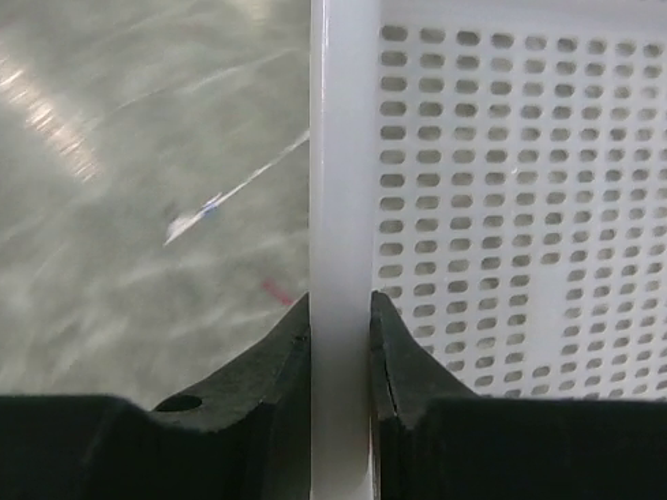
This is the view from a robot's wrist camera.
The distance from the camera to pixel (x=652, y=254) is 0.228 m.
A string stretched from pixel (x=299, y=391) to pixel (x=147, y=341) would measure 0.154 m.
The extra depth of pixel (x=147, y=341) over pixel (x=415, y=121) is 0.034 m.
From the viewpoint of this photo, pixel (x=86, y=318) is 0.227 m away.
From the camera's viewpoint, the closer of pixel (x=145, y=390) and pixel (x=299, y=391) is pixel (x=299, y=391).
